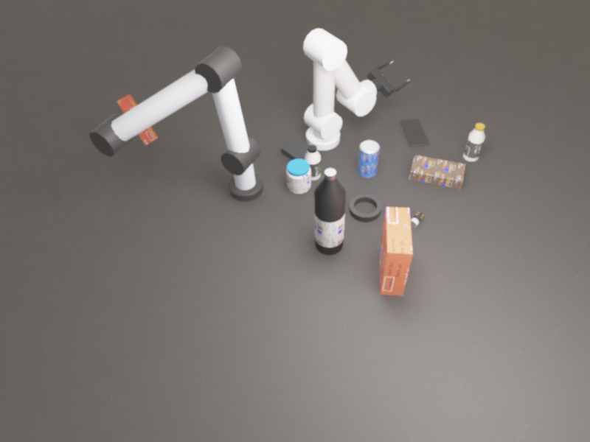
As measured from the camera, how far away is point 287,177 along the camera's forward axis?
1621 mm

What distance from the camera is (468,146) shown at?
1694 mm

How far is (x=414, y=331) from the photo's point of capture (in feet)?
4.26

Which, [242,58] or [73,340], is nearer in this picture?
[73,340]

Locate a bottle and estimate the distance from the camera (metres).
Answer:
(474, 143), 1.668 metres

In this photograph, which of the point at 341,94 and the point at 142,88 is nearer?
the point at 341,94

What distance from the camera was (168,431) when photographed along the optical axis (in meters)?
1.16

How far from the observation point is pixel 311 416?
1164 mm

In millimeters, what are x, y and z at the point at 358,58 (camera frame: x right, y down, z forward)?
(292, -752, 2212)

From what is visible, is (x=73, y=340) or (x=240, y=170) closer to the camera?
(x=73, y=340)

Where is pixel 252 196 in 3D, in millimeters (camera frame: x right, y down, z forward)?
(-144, -84, 1630)

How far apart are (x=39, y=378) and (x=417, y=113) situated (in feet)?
5.22

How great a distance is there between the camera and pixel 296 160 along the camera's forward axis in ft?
5.33

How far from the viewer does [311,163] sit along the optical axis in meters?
1.64

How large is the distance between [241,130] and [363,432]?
907 mm

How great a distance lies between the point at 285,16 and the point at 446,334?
6.227 feet

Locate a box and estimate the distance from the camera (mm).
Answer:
(395,251), 1230 mm

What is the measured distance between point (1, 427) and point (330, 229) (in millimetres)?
981

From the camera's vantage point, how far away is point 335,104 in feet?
6.53
